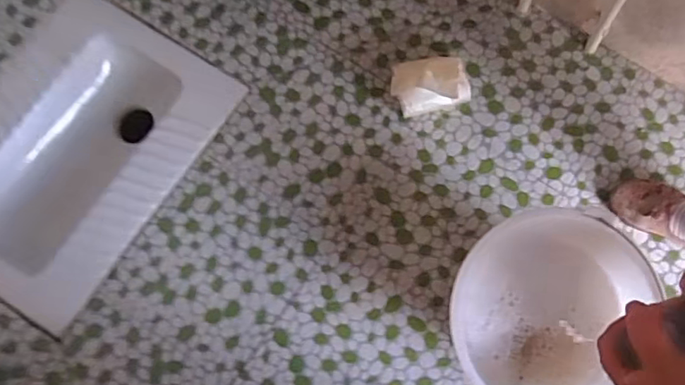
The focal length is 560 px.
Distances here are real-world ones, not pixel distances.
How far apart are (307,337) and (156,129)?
0.483 meters

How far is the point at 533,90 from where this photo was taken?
1042 mm

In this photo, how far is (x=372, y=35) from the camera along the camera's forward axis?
111.6 cm

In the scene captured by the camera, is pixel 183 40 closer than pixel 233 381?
No

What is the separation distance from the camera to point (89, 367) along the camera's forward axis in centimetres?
102.9

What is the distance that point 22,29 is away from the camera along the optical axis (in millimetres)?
1196

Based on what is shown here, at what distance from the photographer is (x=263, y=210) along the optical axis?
1.055 meters

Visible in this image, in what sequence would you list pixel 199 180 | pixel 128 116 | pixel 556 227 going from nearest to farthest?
pixel 556 227, pixel 199 180, pixel 128 116

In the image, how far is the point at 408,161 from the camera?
3.421ft

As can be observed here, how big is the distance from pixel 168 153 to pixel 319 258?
34.7 cm

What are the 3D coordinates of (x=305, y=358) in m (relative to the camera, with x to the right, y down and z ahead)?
(-0.060, 0.285, 0.977)

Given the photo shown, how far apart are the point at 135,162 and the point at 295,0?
1.422 feet

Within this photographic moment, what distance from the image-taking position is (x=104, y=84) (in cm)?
119.5

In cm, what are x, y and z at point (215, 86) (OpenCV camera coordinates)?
(-23.4, -20.1, 113.9)

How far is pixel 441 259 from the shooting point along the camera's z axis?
38.75 inches

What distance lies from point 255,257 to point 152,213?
203mm

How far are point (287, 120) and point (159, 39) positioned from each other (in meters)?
0.299

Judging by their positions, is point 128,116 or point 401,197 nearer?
point 401,197

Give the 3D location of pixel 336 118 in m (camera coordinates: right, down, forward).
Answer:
(-0.007, -0.139, 1.080)

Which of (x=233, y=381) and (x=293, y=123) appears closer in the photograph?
(x=233, y=381)

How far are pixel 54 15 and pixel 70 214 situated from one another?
386 millimetres

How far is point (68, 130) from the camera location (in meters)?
1.176

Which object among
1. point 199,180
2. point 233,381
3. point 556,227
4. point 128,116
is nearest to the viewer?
point 556,227
